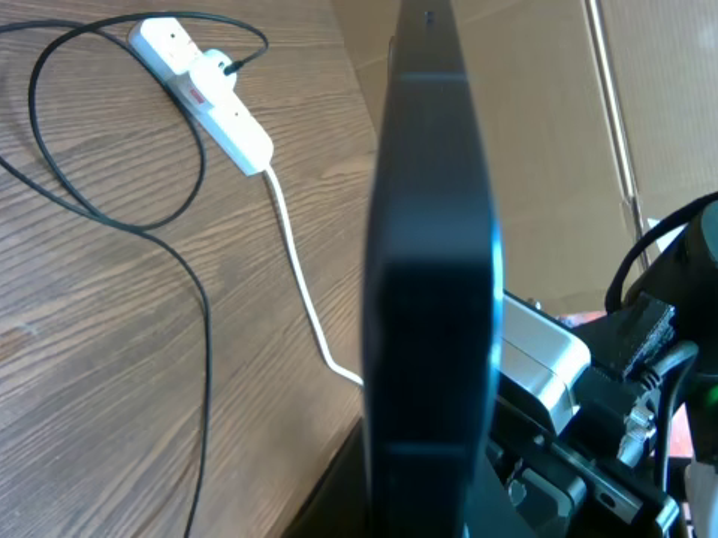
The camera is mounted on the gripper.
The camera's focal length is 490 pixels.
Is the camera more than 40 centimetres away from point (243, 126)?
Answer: yes
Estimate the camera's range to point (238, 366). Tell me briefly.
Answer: Its depth is about 58.2 centimetres.
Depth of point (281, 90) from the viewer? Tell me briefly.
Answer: Around 75.2 centimetres.
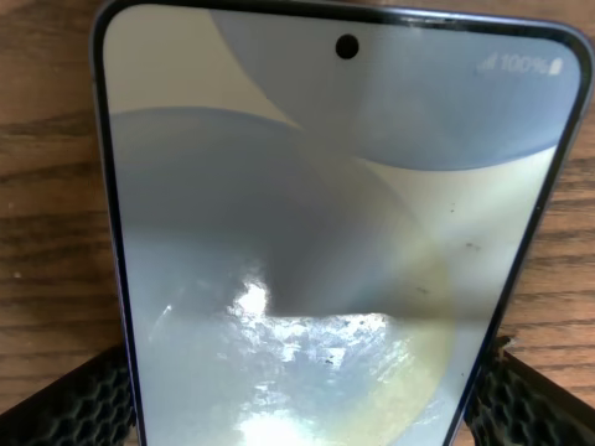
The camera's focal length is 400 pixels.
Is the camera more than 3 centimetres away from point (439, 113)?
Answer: yes
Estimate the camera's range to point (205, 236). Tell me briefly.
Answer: Its depth is about 7.2 centimetres.
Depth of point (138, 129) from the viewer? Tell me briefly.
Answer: Around 6.4 centimetres.
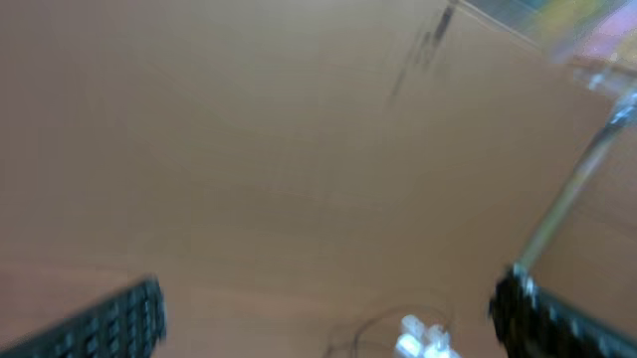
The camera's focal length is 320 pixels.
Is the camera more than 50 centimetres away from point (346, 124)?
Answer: yes
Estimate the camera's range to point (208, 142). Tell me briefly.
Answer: Its depth is about 62.8 centimetres.
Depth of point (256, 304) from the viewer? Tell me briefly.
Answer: Around 70.1 centimetres.
